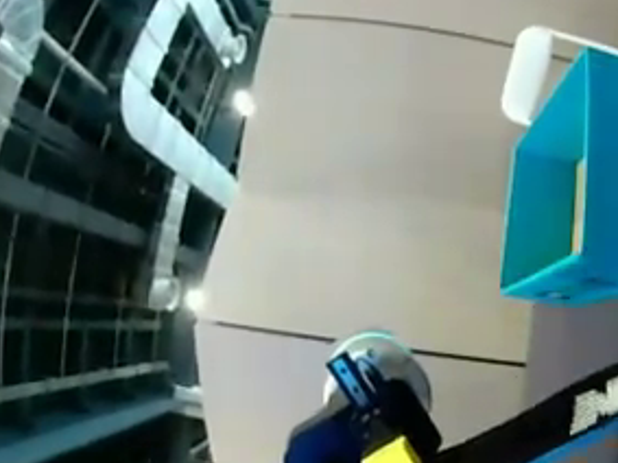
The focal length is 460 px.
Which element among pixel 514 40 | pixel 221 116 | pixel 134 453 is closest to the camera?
pixel 514 40

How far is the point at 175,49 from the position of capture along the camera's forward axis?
16.853 ft

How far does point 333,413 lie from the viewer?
0.301 metres

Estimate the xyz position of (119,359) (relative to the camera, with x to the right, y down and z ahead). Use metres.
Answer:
(-2.533, 1.446, 5.427)

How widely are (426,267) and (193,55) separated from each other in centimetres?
480.9

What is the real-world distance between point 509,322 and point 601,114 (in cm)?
142.7

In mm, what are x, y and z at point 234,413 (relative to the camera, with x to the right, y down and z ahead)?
(-368, 781, 1940)

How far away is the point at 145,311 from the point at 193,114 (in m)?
2.527

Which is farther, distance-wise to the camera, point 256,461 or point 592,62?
point 256,461

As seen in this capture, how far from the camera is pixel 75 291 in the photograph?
4.512m

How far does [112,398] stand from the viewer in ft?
16.502

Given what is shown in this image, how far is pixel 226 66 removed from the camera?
237.64 inches

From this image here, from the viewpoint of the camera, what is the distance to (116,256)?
5199 mm

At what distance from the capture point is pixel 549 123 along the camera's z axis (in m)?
0.690

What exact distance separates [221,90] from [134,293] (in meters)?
2.827

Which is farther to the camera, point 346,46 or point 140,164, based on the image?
point 140,164

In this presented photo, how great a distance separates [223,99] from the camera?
20.267ft

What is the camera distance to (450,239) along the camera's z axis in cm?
188.1

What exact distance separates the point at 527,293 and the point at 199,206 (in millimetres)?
5848

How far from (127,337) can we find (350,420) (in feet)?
19.467

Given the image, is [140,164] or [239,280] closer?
[239,280]

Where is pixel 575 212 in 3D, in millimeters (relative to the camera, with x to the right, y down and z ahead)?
(501, -51, 776)

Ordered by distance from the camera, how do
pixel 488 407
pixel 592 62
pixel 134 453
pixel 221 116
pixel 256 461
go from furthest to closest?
pixel 221 116, pixel 134 453, pixel 256 461, pixel 488 407, pixel 592 62
